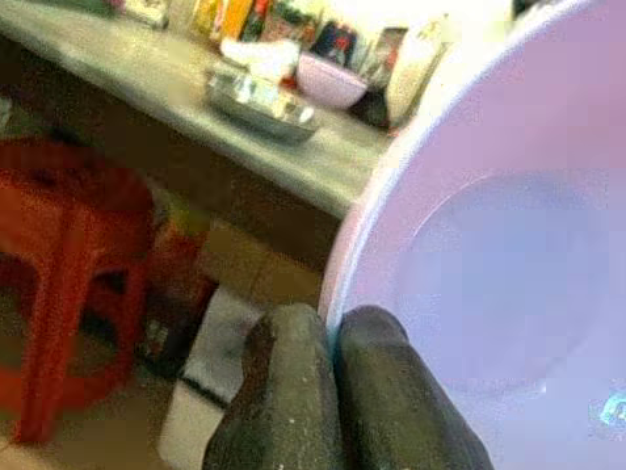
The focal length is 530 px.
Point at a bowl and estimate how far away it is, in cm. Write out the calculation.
Location: (332, 85)
Edge pixels: (297, 69), (358, 99)
Size in the image = sqrt((358 - 297)^2 + (99 - 69)^2) = 68 px
True size: about 12.4 cm
Distance from the camera = focal length * true size / size in the image = 530 * 12.4 / 68 = 96.6 cm
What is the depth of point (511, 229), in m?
0.13
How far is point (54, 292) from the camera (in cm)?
85.8
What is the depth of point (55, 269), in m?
0.84
